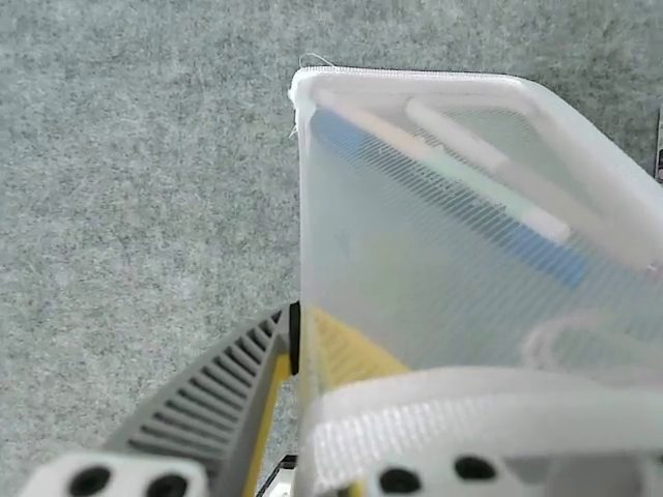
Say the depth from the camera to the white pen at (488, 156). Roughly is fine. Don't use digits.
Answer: Seven inches.
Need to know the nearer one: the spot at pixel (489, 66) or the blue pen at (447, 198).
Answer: The blue pen at (447, 198).
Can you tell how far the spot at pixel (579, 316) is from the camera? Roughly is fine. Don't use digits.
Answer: Seven inches.
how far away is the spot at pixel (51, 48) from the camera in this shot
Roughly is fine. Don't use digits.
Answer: Nine inches.
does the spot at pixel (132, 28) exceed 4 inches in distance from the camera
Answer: Yes.
